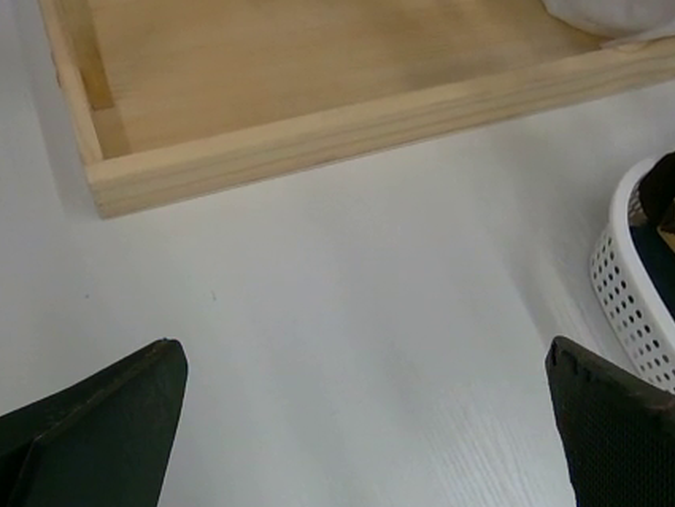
nearer of the spot at pixel [375, 177] and the spot at pixel [221, 460]: spot at pixel [221, 460]
farther one between the spot at pixel [453, 131] and the white basket located at [620, 288]: spot at pixel [453, 131]
sensor-to-spot at pixel [572, 196] distance (mm): 525
the spot at pixel [491, 421] depth from viewpoint (mm): 431
the spot at pixel [594, 199] distance from lens (mm): 527
distance from camera to the spot at pixel [213, 70] (mm): 525
